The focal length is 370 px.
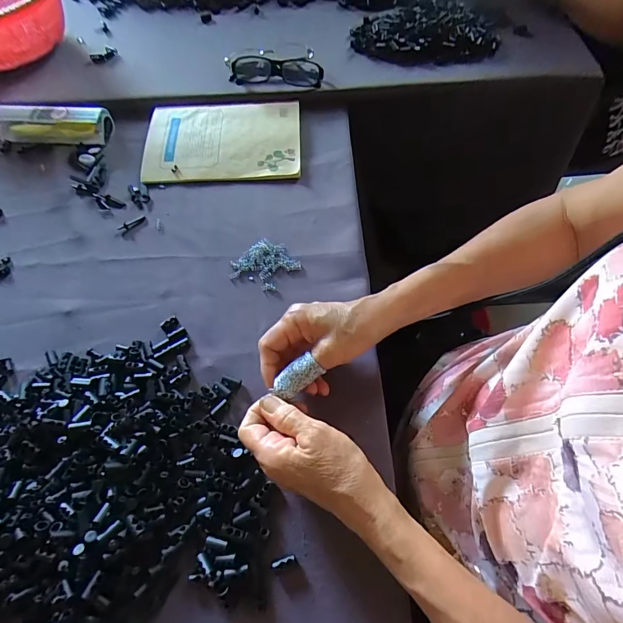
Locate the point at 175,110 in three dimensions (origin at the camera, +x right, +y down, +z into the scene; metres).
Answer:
(-0.195, -0.288, 0.535)

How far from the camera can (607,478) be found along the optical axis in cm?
17.5

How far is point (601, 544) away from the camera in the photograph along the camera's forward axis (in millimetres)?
182

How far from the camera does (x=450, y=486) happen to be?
0.312 metres

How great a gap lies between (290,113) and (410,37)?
231mm

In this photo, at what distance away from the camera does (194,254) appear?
436 millimetres

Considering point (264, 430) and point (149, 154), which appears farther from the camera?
point (149, 154)

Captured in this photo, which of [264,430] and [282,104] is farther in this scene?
[282,104]

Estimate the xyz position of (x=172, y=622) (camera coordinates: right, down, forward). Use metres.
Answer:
(-0.103, 0.231, 0.276)

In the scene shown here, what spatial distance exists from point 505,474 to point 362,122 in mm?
513

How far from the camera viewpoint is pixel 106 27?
2.160ft

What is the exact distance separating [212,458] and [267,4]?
0.750 metres

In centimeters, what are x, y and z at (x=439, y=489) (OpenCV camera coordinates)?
(10.8, 15.1, 31.6)

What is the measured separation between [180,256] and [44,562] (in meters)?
0.302

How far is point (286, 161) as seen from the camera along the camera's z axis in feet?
1.612

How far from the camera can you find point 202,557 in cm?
28.5

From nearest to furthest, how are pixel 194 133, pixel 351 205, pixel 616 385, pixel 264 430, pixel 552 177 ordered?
pixel 616 385 < pixel 264 430 < pixel 351 205 < pixel 194 133 < pixel 552 177

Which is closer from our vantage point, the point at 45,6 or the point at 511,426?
the point at 511,426

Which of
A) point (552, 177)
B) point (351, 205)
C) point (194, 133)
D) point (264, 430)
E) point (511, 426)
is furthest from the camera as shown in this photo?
point (552, 177)

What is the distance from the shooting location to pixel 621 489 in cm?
16.9

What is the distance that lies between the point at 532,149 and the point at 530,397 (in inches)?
22.36

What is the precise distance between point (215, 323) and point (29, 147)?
0.417 m

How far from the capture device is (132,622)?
0.900 feet
